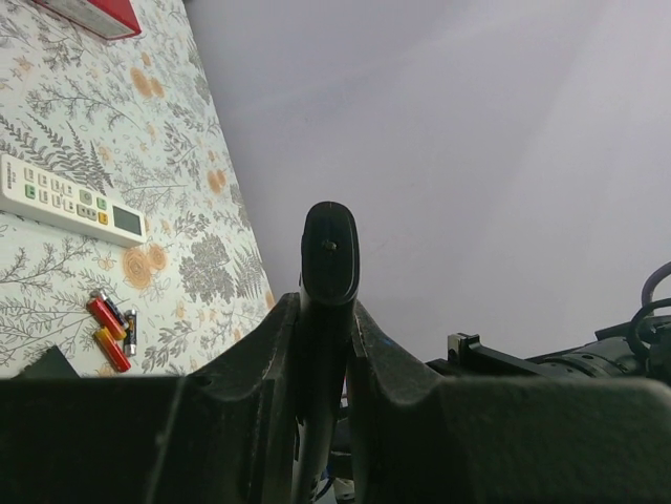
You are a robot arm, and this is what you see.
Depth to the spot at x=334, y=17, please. Depth: 77.0 centimetres.
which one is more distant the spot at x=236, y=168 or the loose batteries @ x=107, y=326 It's the spot at x=236, y=168.
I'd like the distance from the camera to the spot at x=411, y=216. Roughly 77.7 centimetres.
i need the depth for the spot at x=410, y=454 About 4.2 centimetres.
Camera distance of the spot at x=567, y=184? The camera is 72.4 centimetres from the spot at x=567, y=184.
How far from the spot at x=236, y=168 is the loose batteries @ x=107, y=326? ~52.7 centimetres
